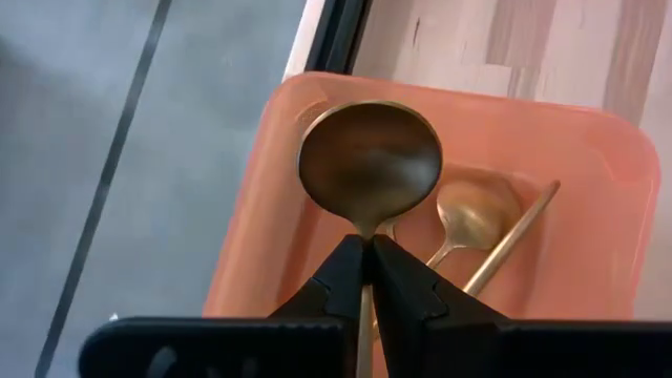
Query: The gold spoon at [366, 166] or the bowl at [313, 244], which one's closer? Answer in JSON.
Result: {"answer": "gold spoon"}
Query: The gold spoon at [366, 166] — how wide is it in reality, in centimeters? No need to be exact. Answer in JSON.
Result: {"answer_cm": 4}
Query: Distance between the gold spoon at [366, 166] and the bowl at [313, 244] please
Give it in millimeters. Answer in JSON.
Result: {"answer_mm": 90}
